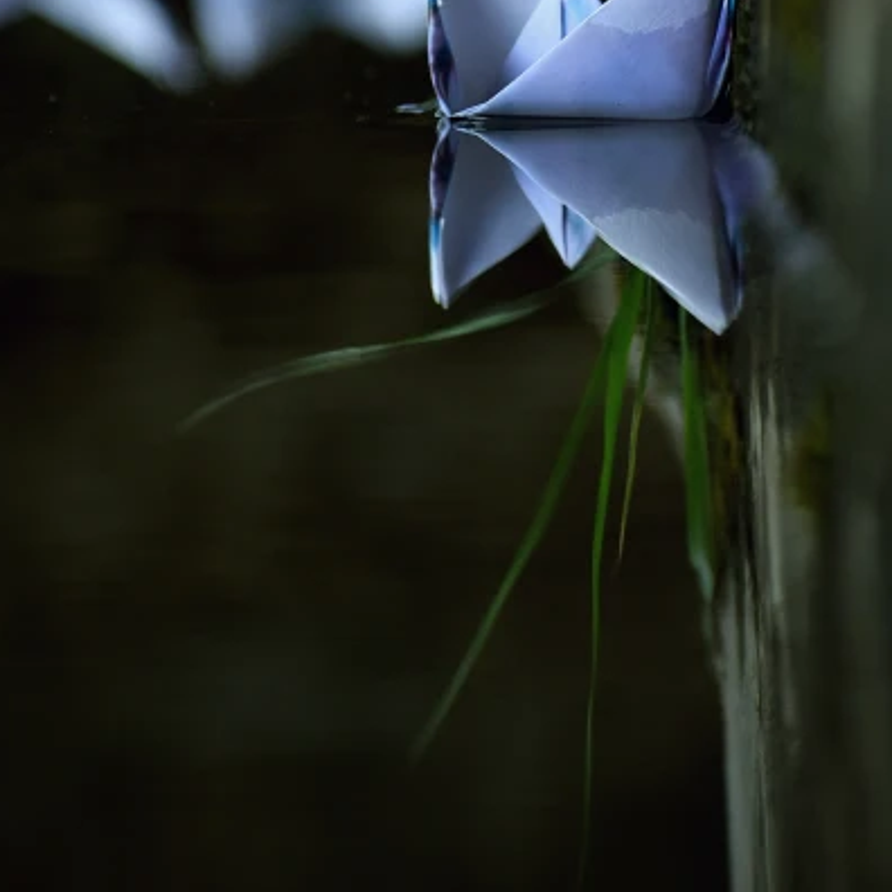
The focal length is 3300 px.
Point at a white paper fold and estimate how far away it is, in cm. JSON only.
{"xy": [580, 32], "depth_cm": 100.1}
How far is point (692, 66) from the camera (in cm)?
102.7
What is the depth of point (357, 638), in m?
0.589
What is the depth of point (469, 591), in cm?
60.9
